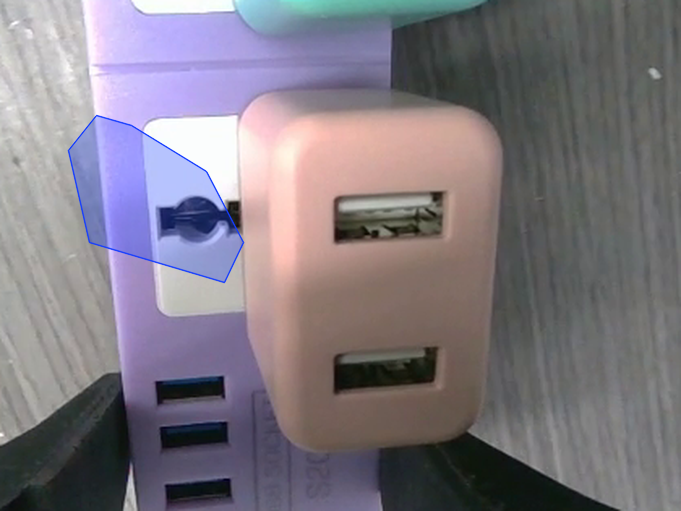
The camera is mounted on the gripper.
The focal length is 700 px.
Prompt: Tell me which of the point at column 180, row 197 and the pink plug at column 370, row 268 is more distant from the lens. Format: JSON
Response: {"estimate": "point at column 180, row 197"}

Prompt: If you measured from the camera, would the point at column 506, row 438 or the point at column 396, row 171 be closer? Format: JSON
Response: {"estimate": "point at column 396, row 171"}

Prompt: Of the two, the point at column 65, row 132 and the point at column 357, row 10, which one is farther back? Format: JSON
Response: {"estimate": "point at column 65, row 132"}

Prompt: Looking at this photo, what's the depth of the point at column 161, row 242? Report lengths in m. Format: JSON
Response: {"estimate_m": 0.114}

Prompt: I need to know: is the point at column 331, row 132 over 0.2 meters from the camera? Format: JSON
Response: {"estimate": false}

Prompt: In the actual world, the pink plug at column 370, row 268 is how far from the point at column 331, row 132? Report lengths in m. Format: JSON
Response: {"estimate_m": 0.015}

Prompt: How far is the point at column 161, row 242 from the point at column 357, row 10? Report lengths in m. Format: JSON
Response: {"estimate_m": 0.058}

